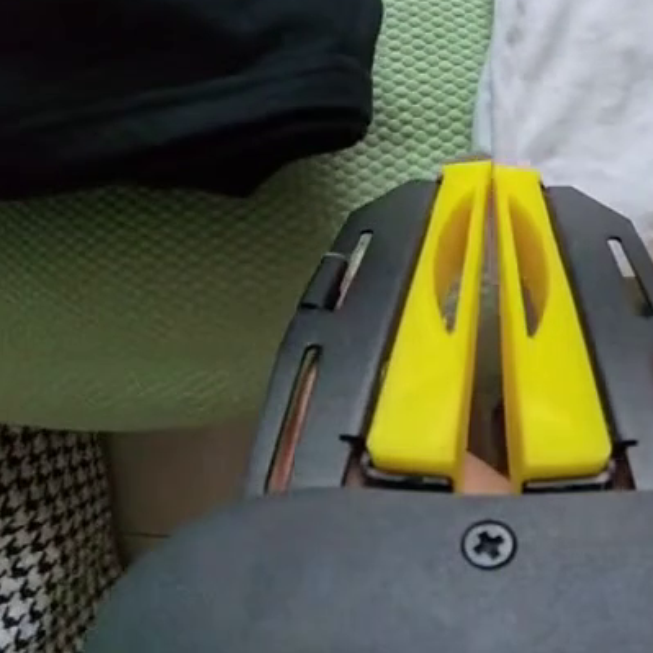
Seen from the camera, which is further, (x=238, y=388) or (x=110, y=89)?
(x=238, y=388)

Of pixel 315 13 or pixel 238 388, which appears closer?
pixel 315 13

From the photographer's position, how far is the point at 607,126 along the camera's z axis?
0.581 ft

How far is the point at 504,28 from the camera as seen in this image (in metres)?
0.177

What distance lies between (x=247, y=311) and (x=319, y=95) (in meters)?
0.119

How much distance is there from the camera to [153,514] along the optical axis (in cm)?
70.2

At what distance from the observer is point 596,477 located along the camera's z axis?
0.062m

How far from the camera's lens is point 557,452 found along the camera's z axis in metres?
0.064

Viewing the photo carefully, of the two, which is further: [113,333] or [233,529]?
[113,333]

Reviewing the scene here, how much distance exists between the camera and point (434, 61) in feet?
0.665

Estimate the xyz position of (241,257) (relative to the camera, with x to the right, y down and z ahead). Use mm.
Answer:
(-42, -32, 228)

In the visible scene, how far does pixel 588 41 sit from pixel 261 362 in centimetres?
23.9

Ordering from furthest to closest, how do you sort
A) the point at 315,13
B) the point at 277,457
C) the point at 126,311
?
1. the point at 126,311
2. the point at 315,13
3. the point at 277,457

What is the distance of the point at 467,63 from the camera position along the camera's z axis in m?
0.200

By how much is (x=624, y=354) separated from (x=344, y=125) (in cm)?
12.1

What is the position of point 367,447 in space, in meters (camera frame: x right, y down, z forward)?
(0.006, 0.019, 0.075)

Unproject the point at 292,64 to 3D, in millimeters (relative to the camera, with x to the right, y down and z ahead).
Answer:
(-17, -88, 146)

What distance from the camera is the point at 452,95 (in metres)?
0.203

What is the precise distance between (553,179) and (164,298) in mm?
199

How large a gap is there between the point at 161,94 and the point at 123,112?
0.016 meters

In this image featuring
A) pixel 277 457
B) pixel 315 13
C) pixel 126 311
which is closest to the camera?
pixel 277 457

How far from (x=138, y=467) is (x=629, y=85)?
76.7 centimetres

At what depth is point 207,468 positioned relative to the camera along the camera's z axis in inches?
26.92
